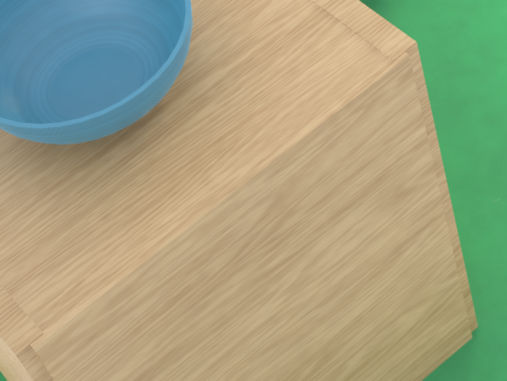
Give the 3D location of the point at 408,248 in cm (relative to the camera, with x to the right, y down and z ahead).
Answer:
(9.6, 3.6, 93.4)

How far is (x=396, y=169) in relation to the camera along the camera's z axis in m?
0.877

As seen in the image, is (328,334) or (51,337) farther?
(328,334)

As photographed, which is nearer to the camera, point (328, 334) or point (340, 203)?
point (340, 203)

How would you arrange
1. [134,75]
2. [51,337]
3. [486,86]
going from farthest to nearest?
[486,86] > [134,75] > [51,337]

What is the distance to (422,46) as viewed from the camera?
1.227 metres

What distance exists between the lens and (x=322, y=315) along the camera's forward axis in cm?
91.5

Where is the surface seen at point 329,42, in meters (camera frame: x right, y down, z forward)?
(0.042, -0.083, 0.842)

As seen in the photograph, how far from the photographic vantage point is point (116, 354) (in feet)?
2.652

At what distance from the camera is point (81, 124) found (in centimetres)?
78.5

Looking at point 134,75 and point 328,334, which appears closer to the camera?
point 134,75

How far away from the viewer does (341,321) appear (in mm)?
933

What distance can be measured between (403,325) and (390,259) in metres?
0.074

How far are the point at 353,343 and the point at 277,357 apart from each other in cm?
6.8

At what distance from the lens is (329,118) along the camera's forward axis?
81.0cm

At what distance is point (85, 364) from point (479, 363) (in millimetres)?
347

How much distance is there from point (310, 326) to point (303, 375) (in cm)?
4.2

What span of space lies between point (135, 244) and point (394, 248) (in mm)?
202

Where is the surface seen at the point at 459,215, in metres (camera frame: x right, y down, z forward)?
(0.154, 0.019, 1.118)

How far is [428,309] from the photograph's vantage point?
3.258 feet

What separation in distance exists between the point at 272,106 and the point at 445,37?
0.437 meters

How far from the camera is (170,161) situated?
817 mm

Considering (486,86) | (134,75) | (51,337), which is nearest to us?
(51,337)
